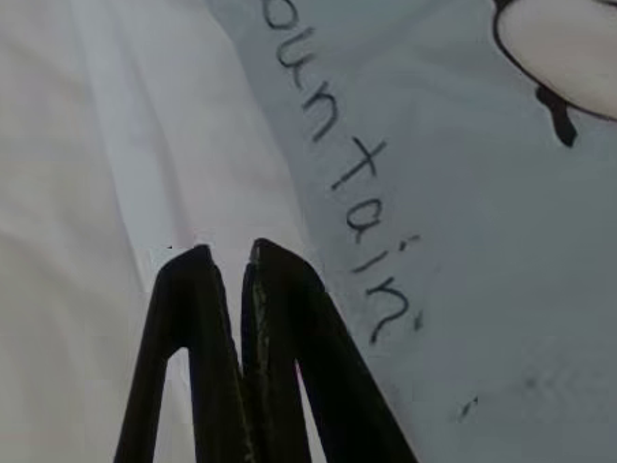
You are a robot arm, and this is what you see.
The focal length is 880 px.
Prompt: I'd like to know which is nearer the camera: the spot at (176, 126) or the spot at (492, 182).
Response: the spot at (492, 182)

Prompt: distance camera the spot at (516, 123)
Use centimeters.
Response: 25.6 cm

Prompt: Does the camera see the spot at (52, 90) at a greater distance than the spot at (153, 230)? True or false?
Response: true

